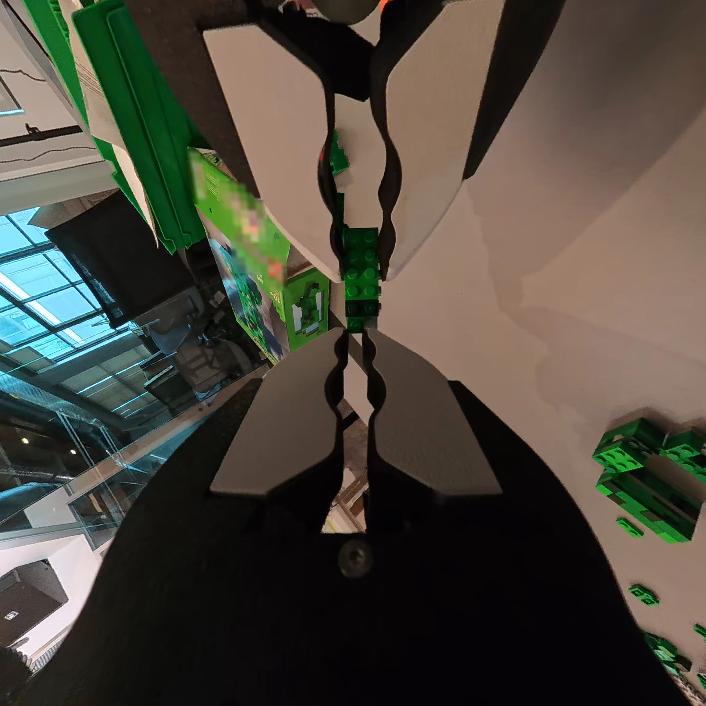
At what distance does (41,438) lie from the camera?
414.8 centimetres

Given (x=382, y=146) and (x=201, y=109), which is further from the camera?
(x=382, y=146)

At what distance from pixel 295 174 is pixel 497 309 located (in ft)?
0.656

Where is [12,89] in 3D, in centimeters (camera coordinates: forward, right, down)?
(262.7, -301.9, -233.4)

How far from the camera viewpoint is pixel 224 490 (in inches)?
2.50

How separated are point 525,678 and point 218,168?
0.461 m

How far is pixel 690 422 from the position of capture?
0.594 ft

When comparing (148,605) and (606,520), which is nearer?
(148,605)

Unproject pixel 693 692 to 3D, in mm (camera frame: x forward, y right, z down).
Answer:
(290, 334, 333)

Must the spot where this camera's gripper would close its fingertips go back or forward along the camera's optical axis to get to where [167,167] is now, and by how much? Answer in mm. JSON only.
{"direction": "forward", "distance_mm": 241}

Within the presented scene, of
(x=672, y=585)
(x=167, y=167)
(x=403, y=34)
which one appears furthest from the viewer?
(x=167, y=167)

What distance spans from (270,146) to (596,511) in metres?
0.369

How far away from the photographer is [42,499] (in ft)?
9.079

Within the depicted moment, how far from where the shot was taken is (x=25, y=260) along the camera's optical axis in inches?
144.70

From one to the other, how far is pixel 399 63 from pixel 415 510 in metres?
0.106

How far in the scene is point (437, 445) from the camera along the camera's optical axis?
74 mm

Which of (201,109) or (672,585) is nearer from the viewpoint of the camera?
(201,109)

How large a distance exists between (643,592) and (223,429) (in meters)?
0.408

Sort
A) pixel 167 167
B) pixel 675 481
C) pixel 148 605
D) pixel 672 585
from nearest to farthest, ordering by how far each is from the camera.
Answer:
pixel 148 605
pixel 675 481
pixel 672 585
pixel 167 167

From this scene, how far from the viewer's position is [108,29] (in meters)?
0.266

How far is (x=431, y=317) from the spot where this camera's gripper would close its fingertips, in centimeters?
17.8

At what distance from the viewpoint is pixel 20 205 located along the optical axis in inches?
116.30

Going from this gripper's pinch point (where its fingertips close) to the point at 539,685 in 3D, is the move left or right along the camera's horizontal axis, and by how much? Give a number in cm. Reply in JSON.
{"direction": "right", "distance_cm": 2.4}

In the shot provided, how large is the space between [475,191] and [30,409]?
6133 millimetres

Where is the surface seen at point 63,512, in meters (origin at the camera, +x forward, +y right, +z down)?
(2.883, -2.822, 1.555)

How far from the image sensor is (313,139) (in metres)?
0.086

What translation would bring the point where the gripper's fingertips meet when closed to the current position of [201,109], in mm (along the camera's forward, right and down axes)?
(-66, -40, -55)
